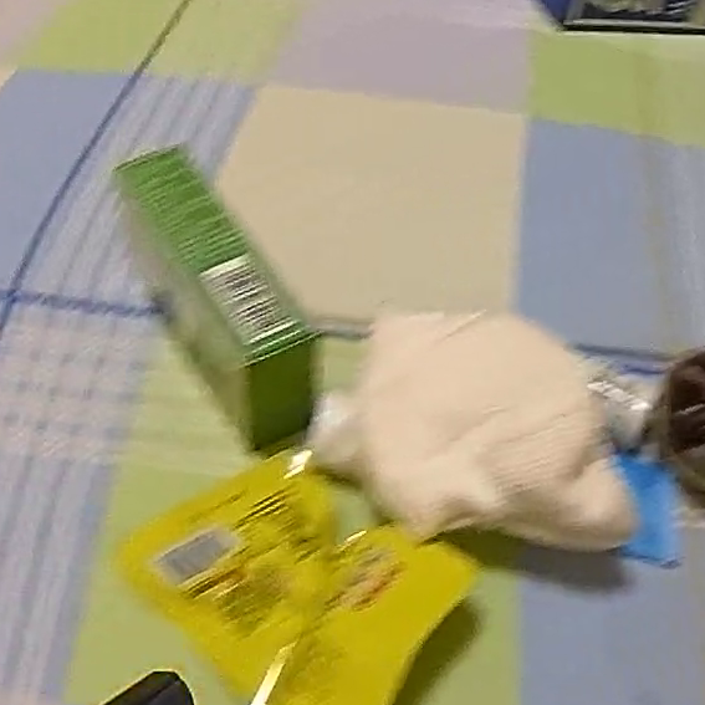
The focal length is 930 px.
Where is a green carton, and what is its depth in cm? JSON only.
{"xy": [230, 311], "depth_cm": 30.8}
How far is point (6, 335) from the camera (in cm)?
35.3
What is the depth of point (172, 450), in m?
0.337
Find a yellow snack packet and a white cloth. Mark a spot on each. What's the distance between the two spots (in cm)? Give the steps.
Yellow snack packet: at (313, 626), depth ≈ 28.1 cm
White cloth: at (473, 418), depth ≈ 30.1 cm
Gap across the image ≈ 8.1 cm
Depth gap = 30.1 - 28.1 = 2.0 cm
Distance = √(gap across the image² + depth gap²) = √(8.1² + 2.0²) = 8.3 cm
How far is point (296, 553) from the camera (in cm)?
29.8
